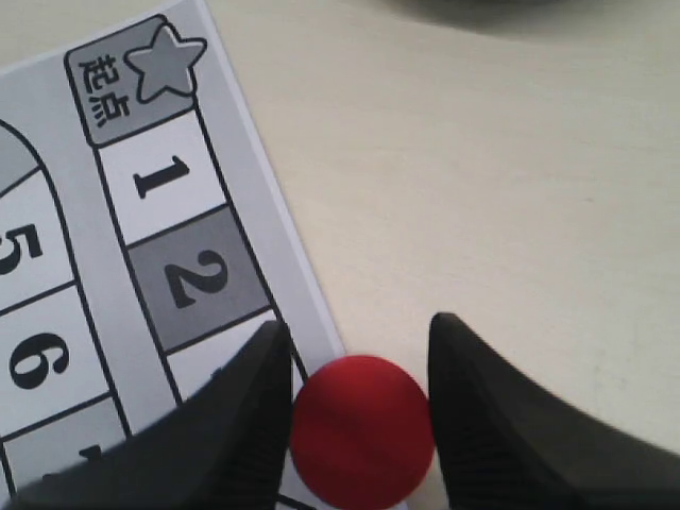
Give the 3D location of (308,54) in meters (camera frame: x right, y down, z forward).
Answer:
(-0.013, -0.078, 0.226)

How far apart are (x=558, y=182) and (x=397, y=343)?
8.6 centimetres

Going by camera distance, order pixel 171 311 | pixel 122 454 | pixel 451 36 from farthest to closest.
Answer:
pixel 451 36
pixel 171 311
pixel 122 454

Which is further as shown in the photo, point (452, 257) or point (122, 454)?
point (452, 257)

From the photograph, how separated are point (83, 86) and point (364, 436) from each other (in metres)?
0.198

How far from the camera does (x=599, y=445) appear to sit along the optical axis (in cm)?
6.4

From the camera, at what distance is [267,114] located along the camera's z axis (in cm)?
22.0

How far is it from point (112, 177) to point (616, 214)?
0.199 metres

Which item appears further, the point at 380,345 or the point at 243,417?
the point at 380,345

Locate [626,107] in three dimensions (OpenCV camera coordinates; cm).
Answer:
(11.1, -4.9, 20.6)

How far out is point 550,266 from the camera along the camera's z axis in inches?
7.55

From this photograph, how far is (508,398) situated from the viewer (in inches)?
3.10

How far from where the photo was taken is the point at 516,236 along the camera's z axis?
196mm

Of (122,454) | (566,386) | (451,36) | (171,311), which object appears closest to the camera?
(122,454)

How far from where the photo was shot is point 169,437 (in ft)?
0.231

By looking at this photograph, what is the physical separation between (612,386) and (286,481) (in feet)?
0.378

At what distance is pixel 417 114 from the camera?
214mm

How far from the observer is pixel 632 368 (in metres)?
0.180

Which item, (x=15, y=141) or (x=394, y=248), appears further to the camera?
(x=15, y=141)

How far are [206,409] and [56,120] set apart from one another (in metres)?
0.197

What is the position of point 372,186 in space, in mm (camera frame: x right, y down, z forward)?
(13, -19, 207)

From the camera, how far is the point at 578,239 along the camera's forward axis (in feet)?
0.635

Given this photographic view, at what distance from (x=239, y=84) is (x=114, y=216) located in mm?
76
